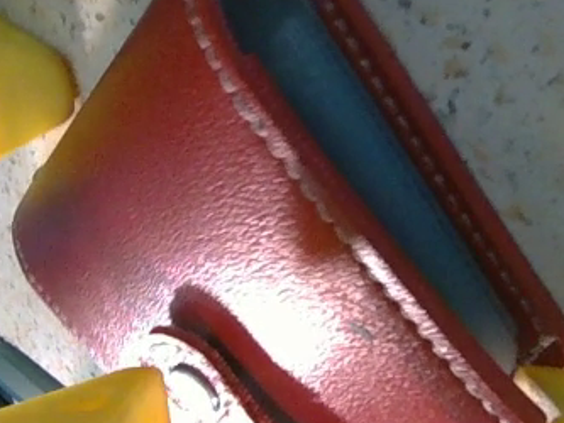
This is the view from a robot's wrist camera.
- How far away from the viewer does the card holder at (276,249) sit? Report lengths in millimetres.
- Its depth is about 84 millimetres.
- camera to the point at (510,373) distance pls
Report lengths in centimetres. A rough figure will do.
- That's 8 centimetres.
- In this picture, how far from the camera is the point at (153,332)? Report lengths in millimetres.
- 109 millimetres from the camera.
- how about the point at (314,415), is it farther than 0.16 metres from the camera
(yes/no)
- No.
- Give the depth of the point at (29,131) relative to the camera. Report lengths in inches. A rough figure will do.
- I'd estimate 6 inches.
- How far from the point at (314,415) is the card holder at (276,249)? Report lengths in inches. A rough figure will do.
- Close to 1 inch.
